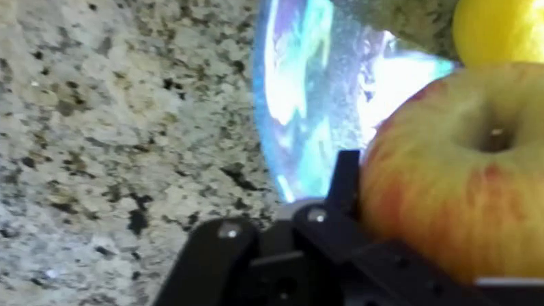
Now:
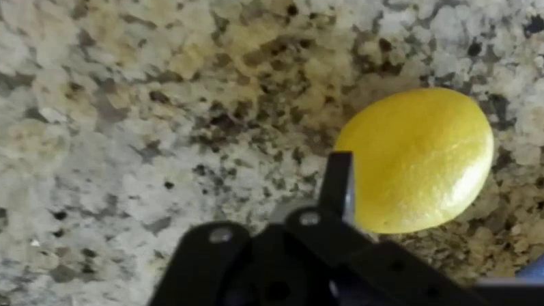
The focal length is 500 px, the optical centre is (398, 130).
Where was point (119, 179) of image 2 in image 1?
[59, 12]
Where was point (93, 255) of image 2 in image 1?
[76, 86]
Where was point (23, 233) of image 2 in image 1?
[24, 77]
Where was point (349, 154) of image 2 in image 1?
moved
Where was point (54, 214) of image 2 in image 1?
[34, 55]
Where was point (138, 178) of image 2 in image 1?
[70, 7]
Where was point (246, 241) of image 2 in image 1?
on the gripper
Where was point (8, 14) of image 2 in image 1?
out of view
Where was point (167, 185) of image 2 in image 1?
[91, 7]
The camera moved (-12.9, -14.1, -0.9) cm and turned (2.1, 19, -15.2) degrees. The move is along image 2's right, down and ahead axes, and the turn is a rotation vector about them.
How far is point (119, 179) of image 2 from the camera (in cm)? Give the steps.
Match in image 1: (59, 12)
Lens distortion: small
Without the rotation = (59, 12) rotated by (-2.1, -19, 15.2) degrees = (-193, -146)
Shift in y = -146 - 179 = -325 px
Pixels from centre = -146 - 130 = -276 px
Depth = (focal length · move down - pixels from centre · move ahead) / shift = (500 · (-14.1) - (-276) · (-0.9)) / (-325) = (-7050 - 248.4) / (-325) = -7298.4 / (-325) = 22.5 cm
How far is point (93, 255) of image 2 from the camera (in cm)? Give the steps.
Match in image 1: (76, 86)
Lens distortion: small
Without the rotation = (76, 86) rotated by (-2.1, -19, 15.2) degrees = (-198, -45)
Shift in y = -45 - 255 = -300 px
Pixels from centre = -45 - 130 = -175 px
Depth = (focal length · move down - pixels from centre · move ahead) / shift = (500 · (-14.1) - (-175) · (-0.9)) / (-300) = (-7050 - 157.5) / (-300) = -7207.5 / (-300) = 24.0 cm
